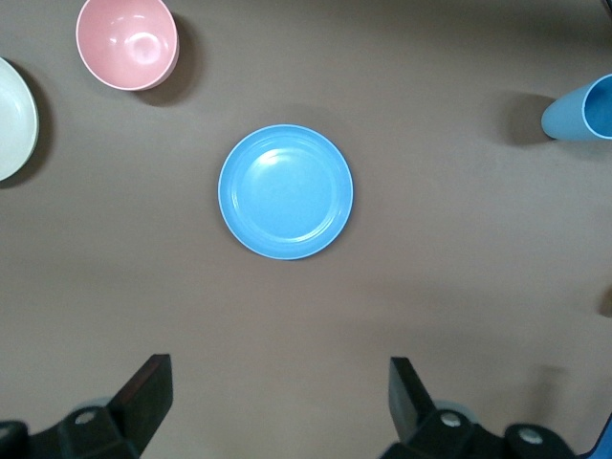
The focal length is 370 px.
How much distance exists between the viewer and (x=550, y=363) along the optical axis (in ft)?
1.967

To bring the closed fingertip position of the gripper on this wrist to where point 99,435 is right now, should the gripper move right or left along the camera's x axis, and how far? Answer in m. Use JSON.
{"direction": "left", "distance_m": 0.045}

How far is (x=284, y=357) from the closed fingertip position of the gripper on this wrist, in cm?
46.4

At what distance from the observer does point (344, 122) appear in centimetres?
55.4

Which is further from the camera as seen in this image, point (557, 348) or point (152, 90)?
point (557, 348)

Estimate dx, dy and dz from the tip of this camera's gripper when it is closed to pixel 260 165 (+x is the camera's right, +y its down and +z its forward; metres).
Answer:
(-0.061, -0.157, 0.391)

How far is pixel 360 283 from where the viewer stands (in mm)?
586

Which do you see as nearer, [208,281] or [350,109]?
[350,109]

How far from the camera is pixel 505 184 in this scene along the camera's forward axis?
56.3 cm

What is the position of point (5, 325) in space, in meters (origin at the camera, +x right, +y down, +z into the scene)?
(-0.498, 0.155, 0.602)

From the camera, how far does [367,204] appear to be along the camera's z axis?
0.570 m

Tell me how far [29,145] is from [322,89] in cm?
44.5

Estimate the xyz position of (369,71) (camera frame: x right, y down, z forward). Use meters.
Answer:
(0.090, -0.236, 0.544)

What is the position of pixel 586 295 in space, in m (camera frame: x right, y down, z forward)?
(0.444, 0.104, 0.584)

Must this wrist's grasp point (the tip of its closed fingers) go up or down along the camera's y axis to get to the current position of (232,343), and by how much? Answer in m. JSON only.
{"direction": "down", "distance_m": 0.124}

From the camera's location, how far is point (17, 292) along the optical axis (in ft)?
1.948

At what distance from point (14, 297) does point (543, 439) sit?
0.737 m

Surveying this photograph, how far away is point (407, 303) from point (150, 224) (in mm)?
425

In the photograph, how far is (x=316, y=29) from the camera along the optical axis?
537 millimetres

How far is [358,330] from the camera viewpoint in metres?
0.596

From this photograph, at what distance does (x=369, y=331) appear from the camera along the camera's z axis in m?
0.596

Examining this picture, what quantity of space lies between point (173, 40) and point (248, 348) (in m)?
0.473

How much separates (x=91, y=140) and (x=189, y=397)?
0.441 m

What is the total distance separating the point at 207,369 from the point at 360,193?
0.380 meters
